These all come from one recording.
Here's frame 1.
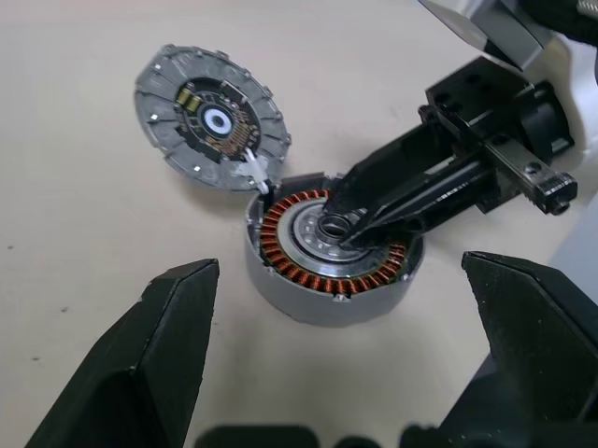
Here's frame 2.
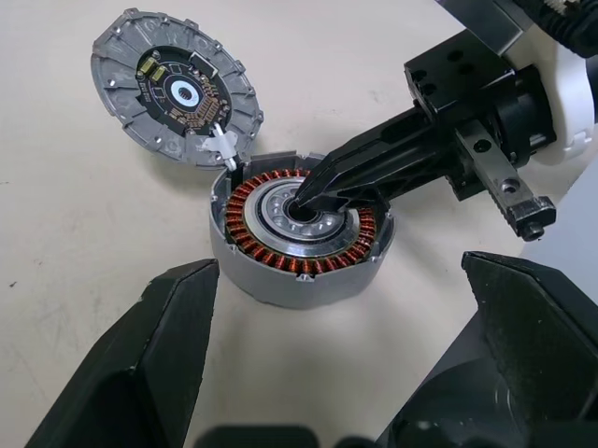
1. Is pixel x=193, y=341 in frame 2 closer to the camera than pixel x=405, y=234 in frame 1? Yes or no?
yes
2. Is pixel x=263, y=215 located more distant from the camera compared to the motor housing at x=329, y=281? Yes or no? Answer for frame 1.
yes
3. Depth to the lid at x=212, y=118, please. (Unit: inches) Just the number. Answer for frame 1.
7.9
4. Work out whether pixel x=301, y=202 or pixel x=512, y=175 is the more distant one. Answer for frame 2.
pixel x=301, y=202
